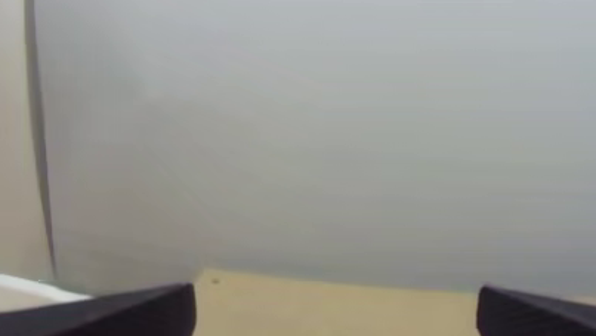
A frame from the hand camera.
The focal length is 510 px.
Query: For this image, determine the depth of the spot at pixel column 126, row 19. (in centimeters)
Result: approximately 69.5 cm
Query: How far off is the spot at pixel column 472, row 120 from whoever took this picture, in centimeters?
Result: approximately 62.1 cm
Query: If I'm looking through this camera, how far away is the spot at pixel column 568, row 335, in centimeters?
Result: approximately 7.1 cm
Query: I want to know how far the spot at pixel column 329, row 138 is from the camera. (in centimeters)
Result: approximately 67.1 cm
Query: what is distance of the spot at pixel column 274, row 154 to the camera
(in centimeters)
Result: approximately 69.5 cm
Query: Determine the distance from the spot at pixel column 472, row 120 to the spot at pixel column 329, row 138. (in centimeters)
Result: approximately 18.9 cm
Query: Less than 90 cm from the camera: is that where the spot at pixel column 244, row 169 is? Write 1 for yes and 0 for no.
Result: 1
